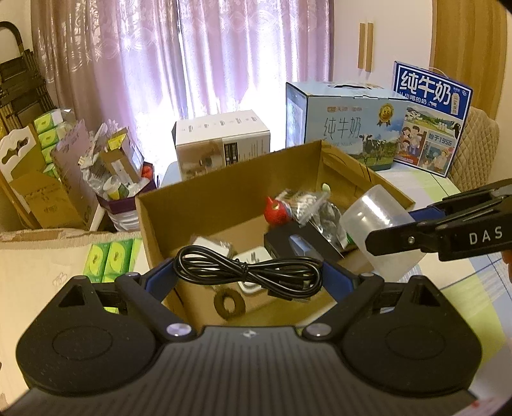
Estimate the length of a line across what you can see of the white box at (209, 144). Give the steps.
Actual size ≈ 17.4 cm
Edges: (175, 151), (270, 134)
Size in the image = sqrt((270 - 175)^2 + (151 - 134)^2) = 97 px
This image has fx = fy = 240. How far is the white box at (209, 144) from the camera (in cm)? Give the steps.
Depth = focal length * actual size / size in the image = 240 * 17.4 / 97 = 43.1 cm
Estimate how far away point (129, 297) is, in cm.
7.3
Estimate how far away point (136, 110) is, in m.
1.25
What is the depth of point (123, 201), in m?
0.86
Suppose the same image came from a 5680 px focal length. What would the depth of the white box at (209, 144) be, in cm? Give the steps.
Depth = focal length * actual size / size in the image = 5680 * 17.4 / 97 = 1018.9 cm
